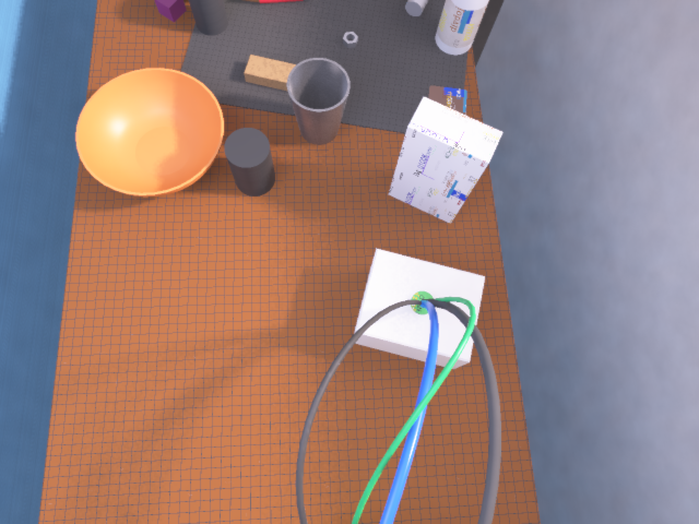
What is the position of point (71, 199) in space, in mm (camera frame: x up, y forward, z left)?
(131, 1100, 581)

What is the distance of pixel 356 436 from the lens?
60.7 cm

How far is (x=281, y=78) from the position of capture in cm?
72.0

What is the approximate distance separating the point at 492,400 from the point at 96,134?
1.883ft

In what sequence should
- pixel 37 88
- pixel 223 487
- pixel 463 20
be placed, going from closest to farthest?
pixel 223 487, pixel 463 20, pixel 37 88

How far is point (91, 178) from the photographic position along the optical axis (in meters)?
0.686

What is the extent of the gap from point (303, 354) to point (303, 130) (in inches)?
11.35

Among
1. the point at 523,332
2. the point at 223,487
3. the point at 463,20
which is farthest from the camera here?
the point at 523,332

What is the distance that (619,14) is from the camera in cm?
87.0

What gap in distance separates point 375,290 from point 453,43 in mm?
399

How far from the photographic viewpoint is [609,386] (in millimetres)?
938

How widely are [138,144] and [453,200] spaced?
41.9cm

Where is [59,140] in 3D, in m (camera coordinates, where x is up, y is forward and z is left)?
(0.244, 1.057, 0.582)

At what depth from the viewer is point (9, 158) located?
34.64 inches

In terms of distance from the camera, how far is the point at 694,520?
2.413 feet

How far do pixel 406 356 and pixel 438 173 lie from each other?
21.9cm

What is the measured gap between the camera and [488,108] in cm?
153.1

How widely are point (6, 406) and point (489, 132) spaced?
844mm

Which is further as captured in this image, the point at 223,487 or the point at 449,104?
the point at 449,104

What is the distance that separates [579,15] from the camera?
1000 mm

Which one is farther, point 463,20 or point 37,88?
point 37,88

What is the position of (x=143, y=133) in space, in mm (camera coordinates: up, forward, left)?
(172, 704, 275)

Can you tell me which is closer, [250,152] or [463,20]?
[250,152]
